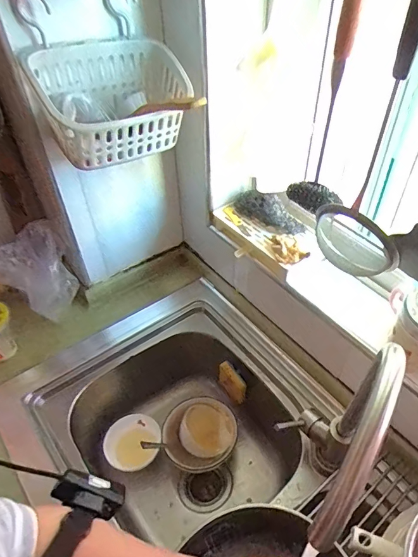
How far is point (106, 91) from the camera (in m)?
0.522
